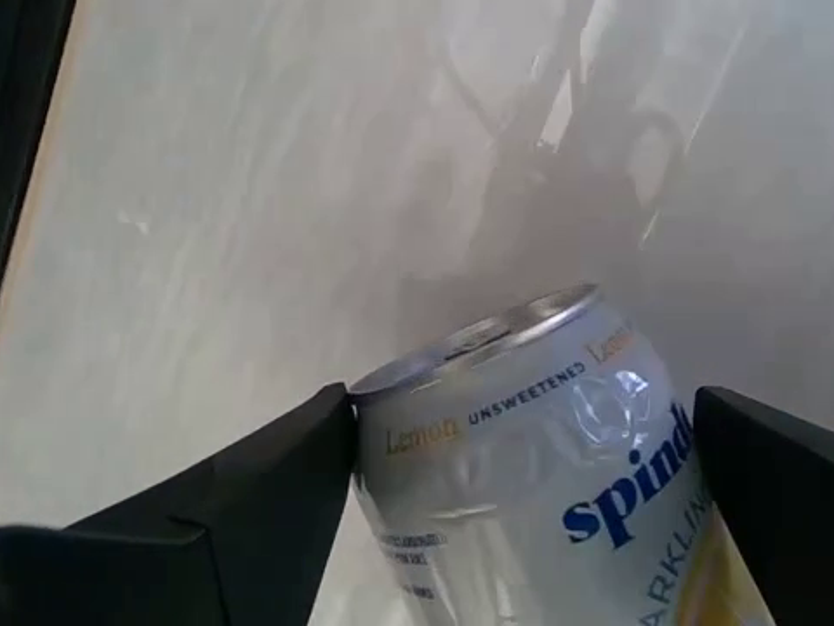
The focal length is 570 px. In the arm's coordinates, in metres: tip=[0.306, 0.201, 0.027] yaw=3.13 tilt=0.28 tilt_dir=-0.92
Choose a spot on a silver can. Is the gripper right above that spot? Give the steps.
Silver can: pixel (582, 454)
Spot straight below the gripper: (530, 410)
Offset right in the picture: about 0.010 m
Offset up in the picture: about 0.000 m
Picture right, in the arm's axes = (cos(yaw), sin(yaw)) = (cos(3.13), sin(3.13)) = (-1.000, 0.012)
Picture up, in the arm's axes = (-sin(yaw), cos(yaw)) = (-0.012, -1.000)
Move = offset right * picture right + offset up * picture up = 0.010 * (-1.000, 0.012) + 0.000 * (-0.012, -1.000) = (-0.010, 0.000) m
Target = tip + move = (0.306, 0.201) + (-0.010, 0.000) = (0.296, 0.201) m
Distance to move = sqrt((-0.010)^2 + 0.000^2) = 0.010 m
Lined up (within 0.02 m)? 0.010 < 0.02, so yes
